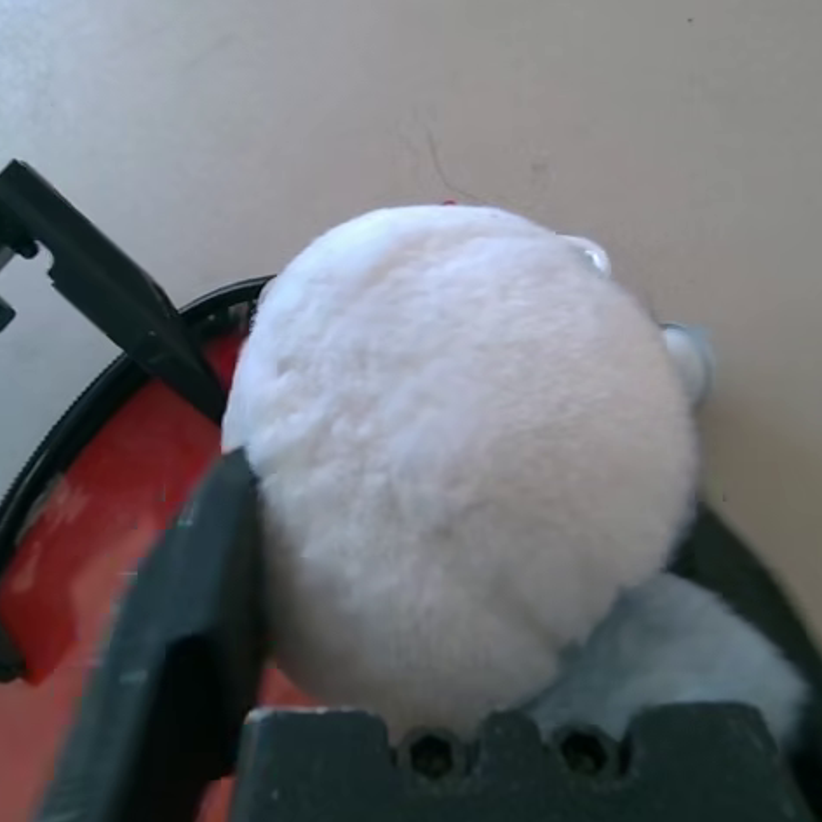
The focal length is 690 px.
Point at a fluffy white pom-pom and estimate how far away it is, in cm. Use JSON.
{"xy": [460, 417], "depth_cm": 9.1}
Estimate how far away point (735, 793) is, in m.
0.06
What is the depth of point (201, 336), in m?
0.20
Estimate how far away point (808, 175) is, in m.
0.18
